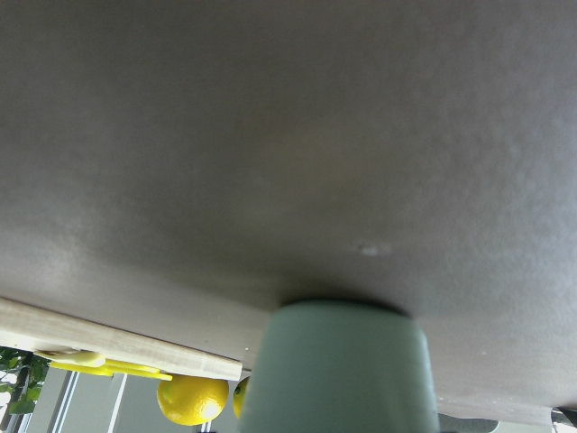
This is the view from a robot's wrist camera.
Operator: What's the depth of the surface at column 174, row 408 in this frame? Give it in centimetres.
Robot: 42.4 centimetres
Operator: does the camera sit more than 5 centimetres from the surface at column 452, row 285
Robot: yes
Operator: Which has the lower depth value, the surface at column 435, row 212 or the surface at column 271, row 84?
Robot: the surface at column 271, row 84
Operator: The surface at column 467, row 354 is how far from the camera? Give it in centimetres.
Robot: 18.9 centimetres
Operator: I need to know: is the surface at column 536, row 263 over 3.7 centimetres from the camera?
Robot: yes
